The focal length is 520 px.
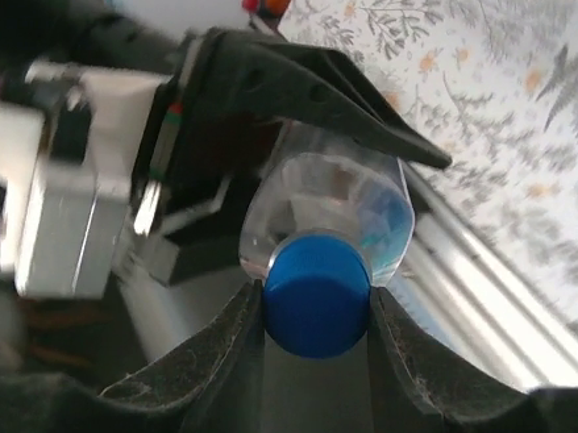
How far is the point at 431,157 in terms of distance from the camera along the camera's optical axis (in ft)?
0.756

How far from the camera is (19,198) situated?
0.142 metres

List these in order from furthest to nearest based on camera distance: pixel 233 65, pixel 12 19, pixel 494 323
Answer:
pixel 494 323 > pixel 12 19 > pixel 233 65

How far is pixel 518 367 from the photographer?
432 mm

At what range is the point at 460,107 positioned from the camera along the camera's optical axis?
19.20 inches

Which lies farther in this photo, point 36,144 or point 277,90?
point 277,90

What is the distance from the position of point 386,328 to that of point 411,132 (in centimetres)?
14.9

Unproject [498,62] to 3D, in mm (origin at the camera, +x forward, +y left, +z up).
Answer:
(460, -190, 140)

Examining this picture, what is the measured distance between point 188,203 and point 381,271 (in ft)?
0.291

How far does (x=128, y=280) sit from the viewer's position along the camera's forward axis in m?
1.035

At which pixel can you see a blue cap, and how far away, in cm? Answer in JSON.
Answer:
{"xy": [316, 298], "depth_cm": 13.3}

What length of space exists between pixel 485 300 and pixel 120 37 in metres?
0.375

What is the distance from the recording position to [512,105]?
1.465 ft

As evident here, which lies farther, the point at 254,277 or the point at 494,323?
the point at 494,323

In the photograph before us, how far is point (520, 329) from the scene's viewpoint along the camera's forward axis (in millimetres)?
432

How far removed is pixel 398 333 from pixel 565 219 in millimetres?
366

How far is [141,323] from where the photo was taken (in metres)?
0.984

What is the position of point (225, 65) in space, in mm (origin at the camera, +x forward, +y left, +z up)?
(172, 20, 50)
